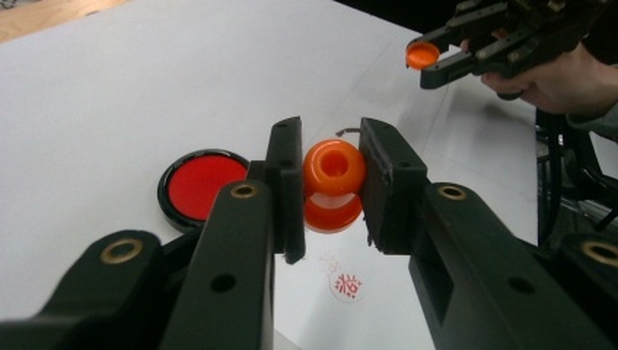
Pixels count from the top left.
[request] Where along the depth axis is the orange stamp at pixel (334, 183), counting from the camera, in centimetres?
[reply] about 9.9 cm
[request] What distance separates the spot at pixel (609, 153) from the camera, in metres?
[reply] about 0.791 m
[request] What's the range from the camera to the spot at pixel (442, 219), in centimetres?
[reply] about 6.7 cm
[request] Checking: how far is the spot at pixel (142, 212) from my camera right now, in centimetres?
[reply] about 20.8 cm
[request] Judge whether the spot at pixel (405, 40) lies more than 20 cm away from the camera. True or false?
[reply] true
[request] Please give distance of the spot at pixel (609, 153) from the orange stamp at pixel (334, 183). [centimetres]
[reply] about 102.1 cm
